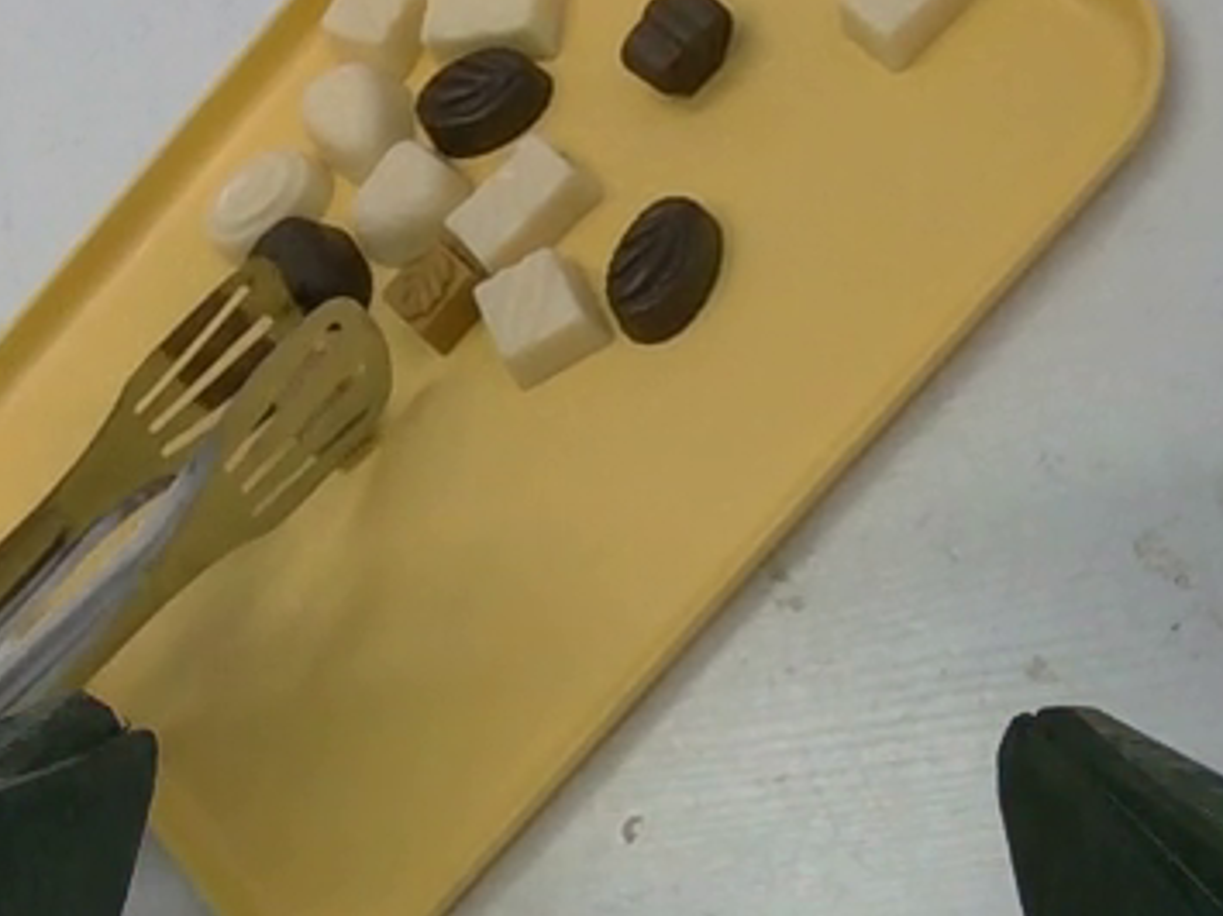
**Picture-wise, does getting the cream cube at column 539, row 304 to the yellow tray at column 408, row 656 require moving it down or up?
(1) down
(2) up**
(1)

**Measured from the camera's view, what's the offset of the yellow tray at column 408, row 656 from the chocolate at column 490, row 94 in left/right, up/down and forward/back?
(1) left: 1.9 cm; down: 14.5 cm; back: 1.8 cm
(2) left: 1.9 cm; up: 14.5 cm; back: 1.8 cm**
(1)

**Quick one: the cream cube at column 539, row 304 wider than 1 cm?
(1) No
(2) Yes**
(2)

